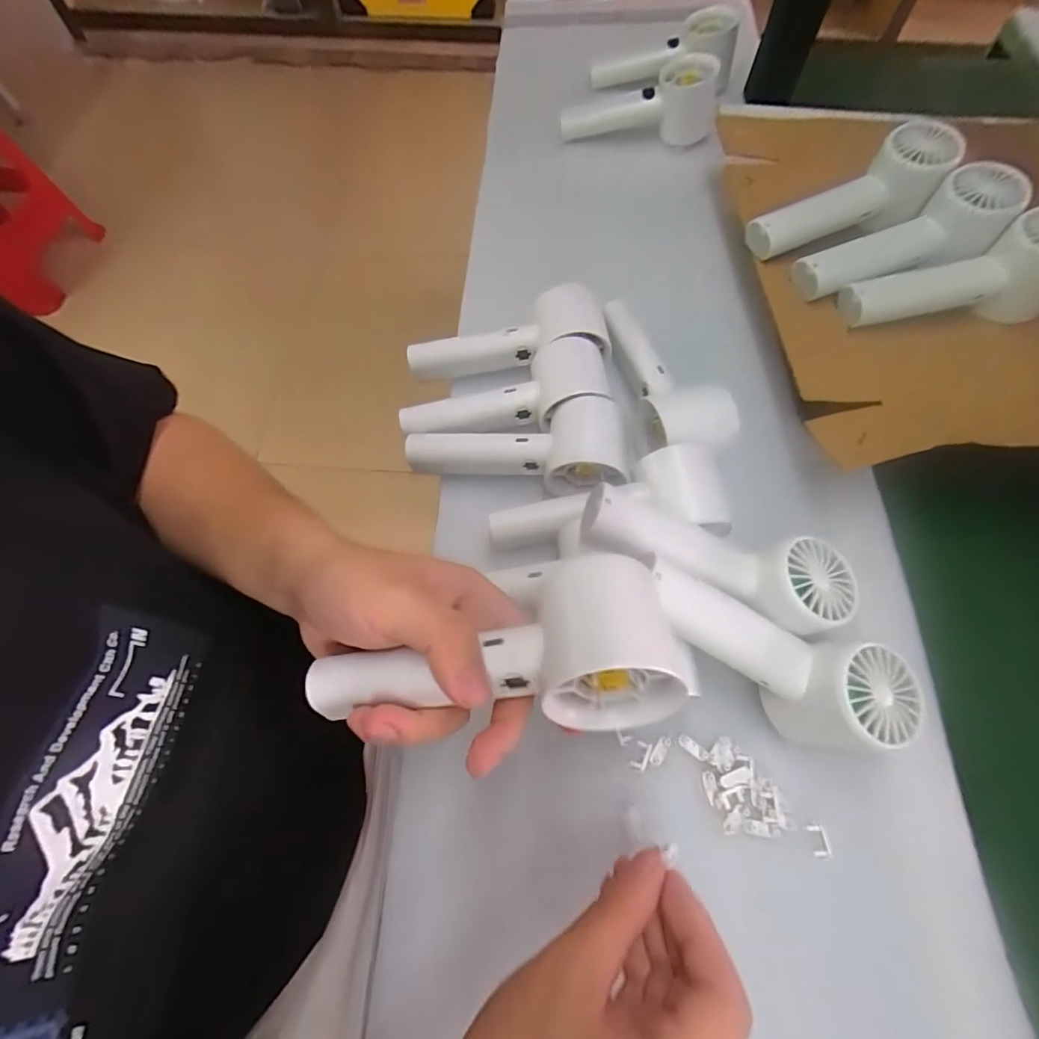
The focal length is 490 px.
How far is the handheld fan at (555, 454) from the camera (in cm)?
35.5
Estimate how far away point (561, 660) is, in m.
0.19
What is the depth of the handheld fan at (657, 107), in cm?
56.4
